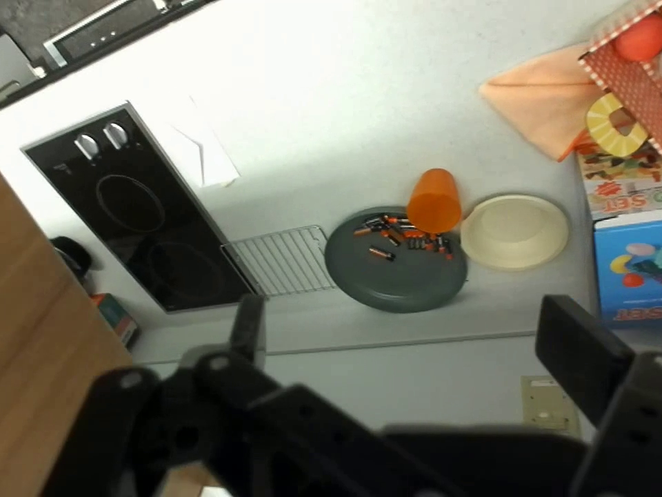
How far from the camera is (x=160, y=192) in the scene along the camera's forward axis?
3.193ft

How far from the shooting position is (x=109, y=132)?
2.940 feet

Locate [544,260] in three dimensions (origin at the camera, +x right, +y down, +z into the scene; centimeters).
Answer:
(34.9, 2.0, 85.5)

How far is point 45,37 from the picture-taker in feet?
6.353

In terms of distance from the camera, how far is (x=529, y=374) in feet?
2.736

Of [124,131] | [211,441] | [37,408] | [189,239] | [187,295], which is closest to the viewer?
[211,441]

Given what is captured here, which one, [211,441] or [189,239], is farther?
[189,239]

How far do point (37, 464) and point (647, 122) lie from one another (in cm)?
67.2

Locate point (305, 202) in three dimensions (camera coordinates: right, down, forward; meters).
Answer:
(-0.046, -0.083, 0.909)

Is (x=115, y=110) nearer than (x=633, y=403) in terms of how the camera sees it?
No

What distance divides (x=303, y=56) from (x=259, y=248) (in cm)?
41.6

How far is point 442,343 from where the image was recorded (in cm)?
94.1

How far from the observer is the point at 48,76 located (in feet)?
2.870

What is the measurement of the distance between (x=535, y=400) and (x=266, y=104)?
2.035 ft

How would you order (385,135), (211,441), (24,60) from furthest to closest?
(24,60) → (385,135) → (211,441)

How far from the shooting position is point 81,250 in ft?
3.812

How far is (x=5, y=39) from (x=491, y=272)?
2104mm

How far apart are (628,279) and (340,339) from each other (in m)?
0.541

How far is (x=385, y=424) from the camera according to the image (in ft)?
2.850

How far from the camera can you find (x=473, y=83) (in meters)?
0.698

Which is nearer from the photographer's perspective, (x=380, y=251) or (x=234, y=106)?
(x=234, y=106)

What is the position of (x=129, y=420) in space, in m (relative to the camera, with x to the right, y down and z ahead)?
(-0.038, 0.032, 0.093)

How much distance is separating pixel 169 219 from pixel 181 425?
962mm
